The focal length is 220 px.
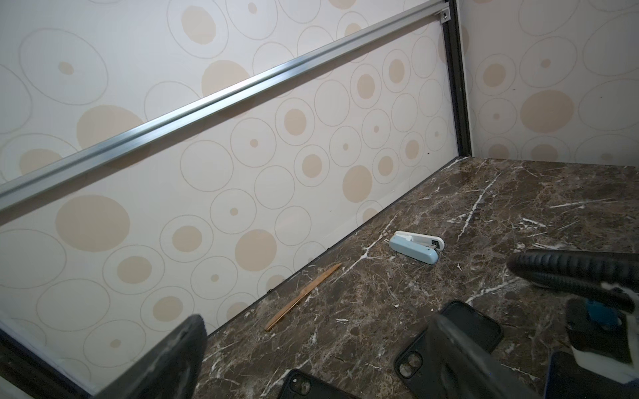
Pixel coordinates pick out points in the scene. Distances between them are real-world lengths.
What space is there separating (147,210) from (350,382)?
18.64 inches

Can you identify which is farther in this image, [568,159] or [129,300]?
[568,159]

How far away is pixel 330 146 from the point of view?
1.976ft

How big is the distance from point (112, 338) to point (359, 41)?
827mm

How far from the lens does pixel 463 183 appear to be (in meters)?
0.620

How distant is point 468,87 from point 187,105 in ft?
2.608

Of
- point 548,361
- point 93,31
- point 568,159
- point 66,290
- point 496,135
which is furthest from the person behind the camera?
point 496,135

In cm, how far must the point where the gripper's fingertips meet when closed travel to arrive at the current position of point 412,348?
32.0

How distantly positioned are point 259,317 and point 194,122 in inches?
16.42

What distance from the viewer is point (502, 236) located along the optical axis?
42.9 centimetres

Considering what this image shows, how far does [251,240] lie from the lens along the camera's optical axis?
1.841 ft

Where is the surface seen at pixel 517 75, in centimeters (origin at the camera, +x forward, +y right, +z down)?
(59.3, 53.5, -30.7)

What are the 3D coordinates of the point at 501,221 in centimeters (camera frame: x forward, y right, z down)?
(46.1, 38.2, 4.3)

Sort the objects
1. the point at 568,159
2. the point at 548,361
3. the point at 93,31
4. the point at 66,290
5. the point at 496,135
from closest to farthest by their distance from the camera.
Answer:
the point at 548,361, the point at 93,31, the point at 66,290, the point at 568,159, the point at 496,135

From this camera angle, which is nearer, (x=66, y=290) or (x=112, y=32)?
(x=112, y=32)

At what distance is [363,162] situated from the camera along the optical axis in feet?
2.148

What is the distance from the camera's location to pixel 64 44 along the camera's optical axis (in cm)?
36.0

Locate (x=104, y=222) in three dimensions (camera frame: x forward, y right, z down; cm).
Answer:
(42.9, -40.7, 4.2)

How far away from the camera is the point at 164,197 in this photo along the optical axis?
464 millimetres

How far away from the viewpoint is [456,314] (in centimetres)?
34.6

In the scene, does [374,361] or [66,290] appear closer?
[374,361]

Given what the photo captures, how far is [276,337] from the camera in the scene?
0.446 meters

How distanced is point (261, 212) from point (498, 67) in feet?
2.448

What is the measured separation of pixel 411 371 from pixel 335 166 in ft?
1.456

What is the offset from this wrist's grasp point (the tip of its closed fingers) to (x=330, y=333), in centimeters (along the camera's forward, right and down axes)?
(31.0, 2.7, 17.6)

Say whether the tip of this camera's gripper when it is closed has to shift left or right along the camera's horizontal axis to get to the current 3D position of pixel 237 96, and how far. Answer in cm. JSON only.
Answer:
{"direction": "left", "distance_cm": 15.7}

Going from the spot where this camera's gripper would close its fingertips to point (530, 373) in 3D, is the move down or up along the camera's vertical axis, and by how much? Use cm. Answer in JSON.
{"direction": "down", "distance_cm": 14.0}
